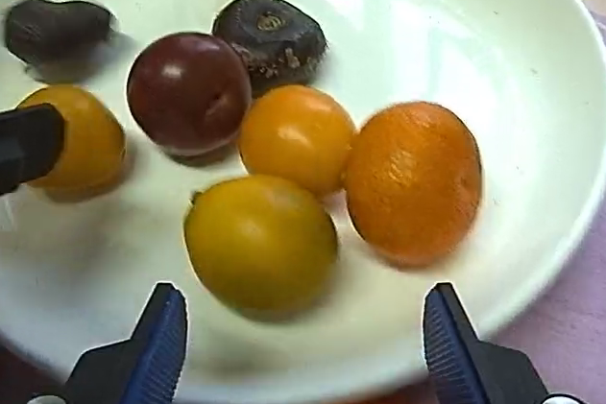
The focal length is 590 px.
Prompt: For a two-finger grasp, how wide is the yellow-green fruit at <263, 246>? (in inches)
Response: 1.5 inches.

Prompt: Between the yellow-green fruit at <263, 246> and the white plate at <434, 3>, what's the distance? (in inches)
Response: 5.9 inches.

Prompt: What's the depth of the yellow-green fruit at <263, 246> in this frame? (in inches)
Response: 5.7 inches.

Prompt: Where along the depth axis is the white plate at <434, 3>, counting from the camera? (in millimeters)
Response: 248 millimeters.

